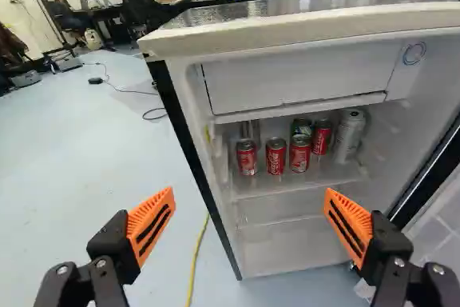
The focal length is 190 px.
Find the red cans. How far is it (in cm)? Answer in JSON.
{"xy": [275, 156], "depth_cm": 51.3}
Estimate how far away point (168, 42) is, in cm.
20.1
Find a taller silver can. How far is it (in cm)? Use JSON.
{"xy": [350, 136], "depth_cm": 51.4}
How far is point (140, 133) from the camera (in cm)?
152.8
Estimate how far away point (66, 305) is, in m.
0.091
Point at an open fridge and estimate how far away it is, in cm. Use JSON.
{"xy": [318, 35], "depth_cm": 20.3}
